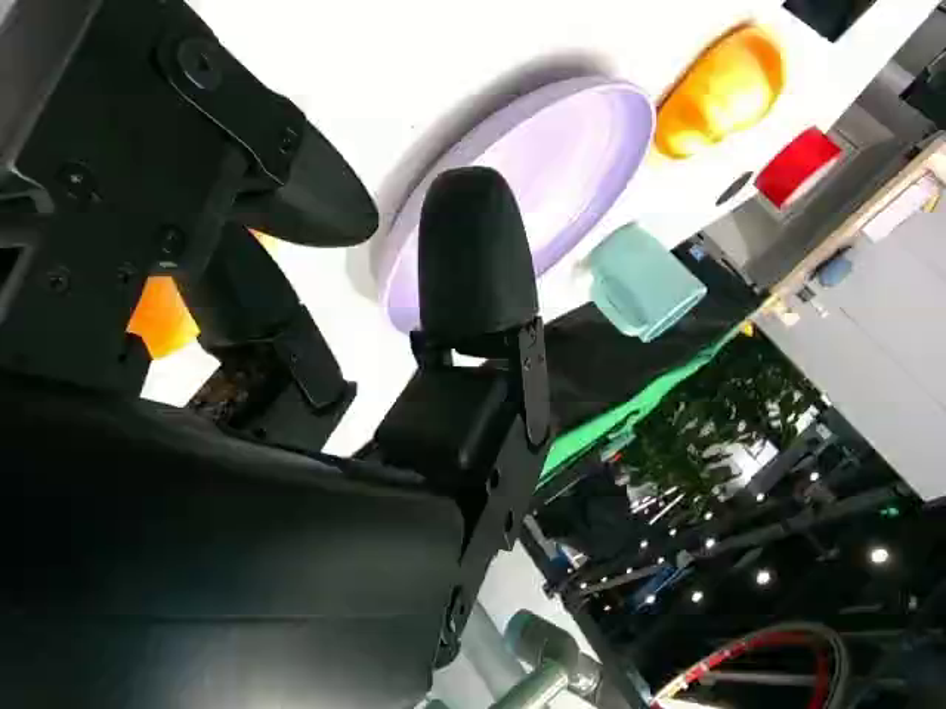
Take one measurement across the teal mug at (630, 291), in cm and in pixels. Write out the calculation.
Actual span ≈ 8.6 cm
Edge pixels: (605, 317), (670, 252)
Apparent span = √((670 − 605)² + (317 − 252)²) = 92 px
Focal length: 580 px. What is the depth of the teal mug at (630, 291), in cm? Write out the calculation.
Depth = focal length × actual span / apparent span = 580 × 8.6 / 92 = 54.2 cm
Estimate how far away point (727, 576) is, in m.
4.139
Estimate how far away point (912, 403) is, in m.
2.246
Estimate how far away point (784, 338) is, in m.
2.519
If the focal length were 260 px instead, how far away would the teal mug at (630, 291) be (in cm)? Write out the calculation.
Depth = focal length × actual span / apparent span = 260 × 8.6 / 92 = 24.3 cm
